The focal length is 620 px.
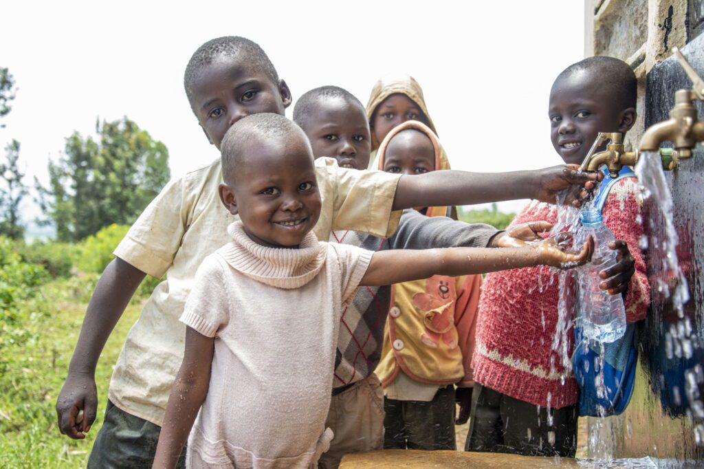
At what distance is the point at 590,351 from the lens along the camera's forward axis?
1948mm

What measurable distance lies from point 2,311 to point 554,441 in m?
4.67

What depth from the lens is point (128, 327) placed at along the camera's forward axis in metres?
8.29

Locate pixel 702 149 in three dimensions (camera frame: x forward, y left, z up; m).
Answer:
(1.53, -0.86, 0.21)

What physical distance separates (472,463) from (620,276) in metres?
0.69

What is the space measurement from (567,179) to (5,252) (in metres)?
8.89

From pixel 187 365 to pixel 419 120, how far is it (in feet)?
7.28

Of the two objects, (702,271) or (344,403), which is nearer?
(702,271)

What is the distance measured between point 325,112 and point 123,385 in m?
1.42

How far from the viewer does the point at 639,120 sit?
2270 mm

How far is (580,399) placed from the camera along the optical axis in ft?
6.82

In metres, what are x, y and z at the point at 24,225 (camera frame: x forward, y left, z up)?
(25.89, 13.68, 0.36)

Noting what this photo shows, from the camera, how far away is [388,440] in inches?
104

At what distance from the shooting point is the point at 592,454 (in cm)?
267

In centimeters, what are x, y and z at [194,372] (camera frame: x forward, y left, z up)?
(156, 40, -35)

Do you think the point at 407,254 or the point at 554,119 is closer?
the point at 407,254

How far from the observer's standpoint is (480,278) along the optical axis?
112 inches

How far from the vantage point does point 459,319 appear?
2756 millimetres

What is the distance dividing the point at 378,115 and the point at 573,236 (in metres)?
1.87

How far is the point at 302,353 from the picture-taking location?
5.12ft

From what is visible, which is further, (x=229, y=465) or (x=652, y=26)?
(x=652, y=26)
